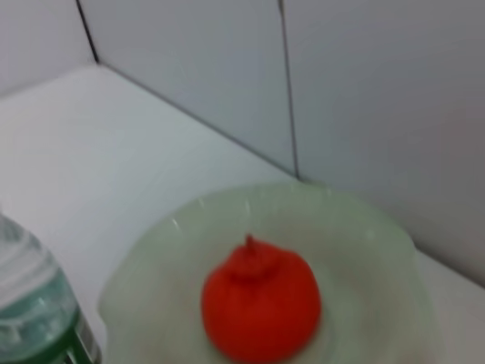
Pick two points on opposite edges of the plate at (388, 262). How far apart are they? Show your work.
Physical size ≈ 21.7 cm
Edge pixels: (104, 289), (424, 289)
Size in the image = 424 - 104 = 320 px
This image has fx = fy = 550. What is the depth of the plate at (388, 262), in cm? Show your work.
Depth = focal length × physical size / size in the image = 550 × 21.7 / 320 = 37.3 cm
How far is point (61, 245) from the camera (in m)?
0.50
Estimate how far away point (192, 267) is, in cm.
42.6
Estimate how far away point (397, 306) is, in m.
0.38
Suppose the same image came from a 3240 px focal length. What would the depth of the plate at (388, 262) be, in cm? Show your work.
Depth = focal length × physical size / size in the image = 3240 × 21.7 / 320 = 219.7 cm
